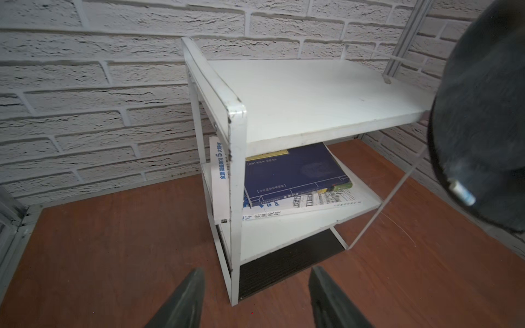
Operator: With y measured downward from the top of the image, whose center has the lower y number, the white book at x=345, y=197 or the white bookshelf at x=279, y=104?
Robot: The white bookshelf
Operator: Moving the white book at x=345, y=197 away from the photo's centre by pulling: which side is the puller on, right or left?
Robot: Right
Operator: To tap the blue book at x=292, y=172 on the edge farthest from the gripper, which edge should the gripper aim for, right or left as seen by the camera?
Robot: Right
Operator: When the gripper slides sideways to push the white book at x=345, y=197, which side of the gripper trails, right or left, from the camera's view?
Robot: Left
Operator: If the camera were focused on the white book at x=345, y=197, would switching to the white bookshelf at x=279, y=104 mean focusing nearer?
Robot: Yes
